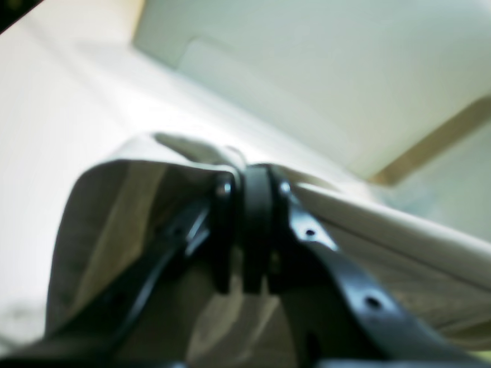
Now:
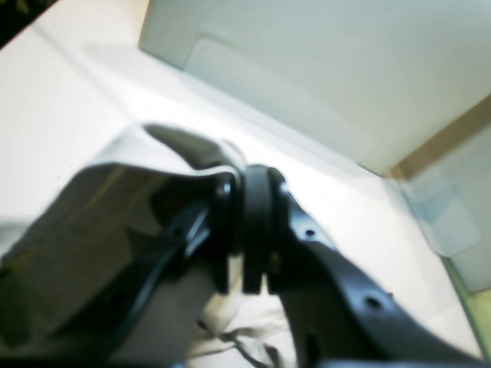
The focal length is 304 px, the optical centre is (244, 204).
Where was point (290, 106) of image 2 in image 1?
[281, 110]
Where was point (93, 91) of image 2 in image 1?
[84, 88]
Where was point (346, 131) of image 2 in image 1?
[336, 136]
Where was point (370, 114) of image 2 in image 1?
[359, 120]
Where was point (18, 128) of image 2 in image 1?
[6, 123]
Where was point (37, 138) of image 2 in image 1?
[26, 133]
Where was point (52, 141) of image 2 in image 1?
[41, 137]
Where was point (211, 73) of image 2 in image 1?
[204, 75]
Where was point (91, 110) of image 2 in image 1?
[81, 107]
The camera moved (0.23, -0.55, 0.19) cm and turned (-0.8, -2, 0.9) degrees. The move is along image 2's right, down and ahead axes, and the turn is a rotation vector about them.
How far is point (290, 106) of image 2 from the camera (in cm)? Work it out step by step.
Match in image 1: (281, 110)
Lens distortion: small
With the camera's turn undone = (281, 110) rotated by (0.8, 2, -0.9) degrees = (290, 104)
Disparity in y = 104 − 106 = -2 px, too small to triangulate
Depth ≈ 75.3 cm
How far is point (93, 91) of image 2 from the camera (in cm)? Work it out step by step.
Match in image 1: (84, 88)
Lens distortion: small
With the camera's turn undone = (84, 88) rotated by (0.8, 2, -0.9) degrees = (95, 88)
Disparity in y = 88 − 91 = -3 px, too small to triangulate
Depth ≈ 52.0 cm
